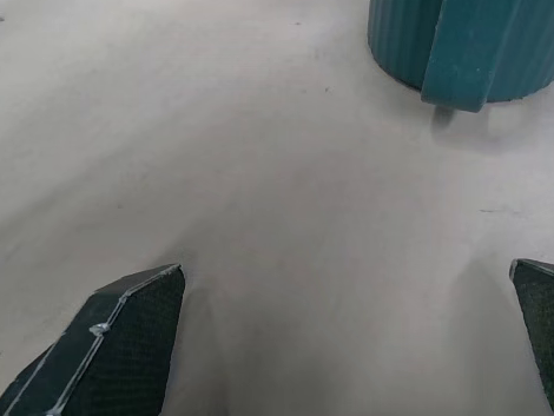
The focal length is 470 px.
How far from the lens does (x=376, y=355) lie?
0.10 metres

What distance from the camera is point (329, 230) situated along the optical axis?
0.12 metres

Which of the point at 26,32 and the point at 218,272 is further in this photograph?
the point at 26,32

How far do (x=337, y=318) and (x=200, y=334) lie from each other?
0.098 ft

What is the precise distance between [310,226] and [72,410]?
7.2 centimetres

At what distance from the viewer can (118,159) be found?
0.452 ft

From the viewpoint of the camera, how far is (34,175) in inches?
5.33

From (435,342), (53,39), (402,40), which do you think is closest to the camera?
(435,342)

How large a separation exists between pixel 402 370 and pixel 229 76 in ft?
0.37

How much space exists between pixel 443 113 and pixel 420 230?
49 millimetres

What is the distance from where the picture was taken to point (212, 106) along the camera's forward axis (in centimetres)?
15.2

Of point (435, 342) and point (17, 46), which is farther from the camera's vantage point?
point (17, 46)

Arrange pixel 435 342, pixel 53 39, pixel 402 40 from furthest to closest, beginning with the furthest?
pixel 53 39
pixel 402 40
pixel 435 342

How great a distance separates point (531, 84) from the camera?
0.14 m

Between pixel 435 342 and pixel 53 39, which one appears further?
pixel 53 39

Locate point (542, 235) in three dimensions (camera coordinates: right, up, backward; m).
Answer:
(0.067, -0.007, -0.112)

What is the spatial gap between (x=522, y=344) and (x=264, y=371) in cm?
5.5

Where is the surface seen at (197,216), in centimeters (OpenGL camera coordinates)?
(-2.1, -0.2, -12.2)

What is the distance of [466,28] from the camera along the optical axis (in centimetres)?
11.1

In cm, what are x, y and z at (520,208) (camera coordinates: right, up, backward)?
(6.4, 0.0, -11.8)

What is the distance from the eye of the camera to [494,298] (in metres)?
0.10

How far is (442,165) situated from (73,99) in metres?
0.12

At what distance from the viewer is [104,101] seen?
15.6cm
